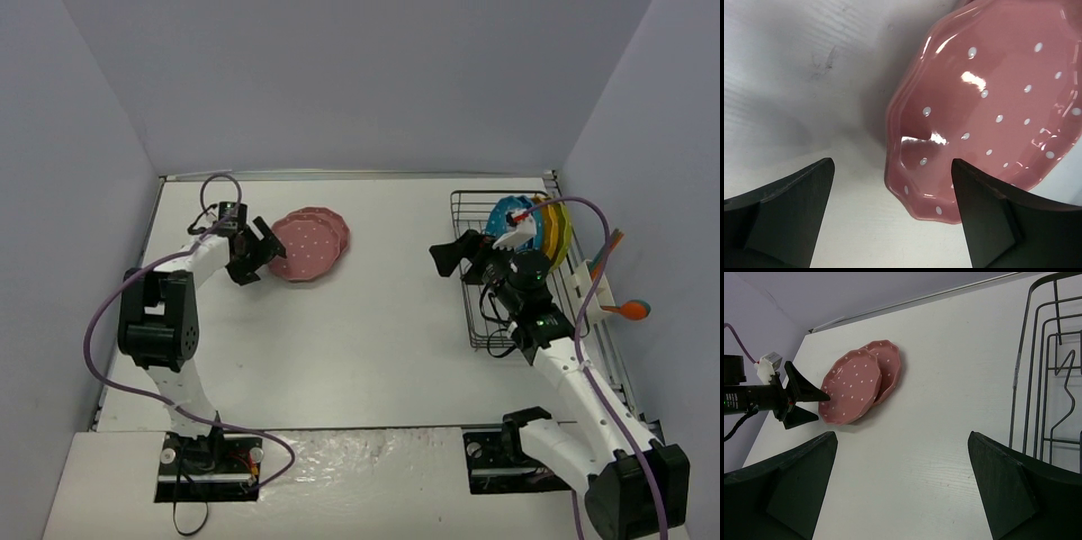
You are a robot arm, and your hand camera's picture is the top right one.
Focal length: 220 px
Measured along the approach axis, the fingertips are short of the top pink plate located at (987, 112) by 0.037 metres.
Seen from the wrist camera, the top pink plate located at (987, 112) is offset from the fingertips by 0.070 metres right.
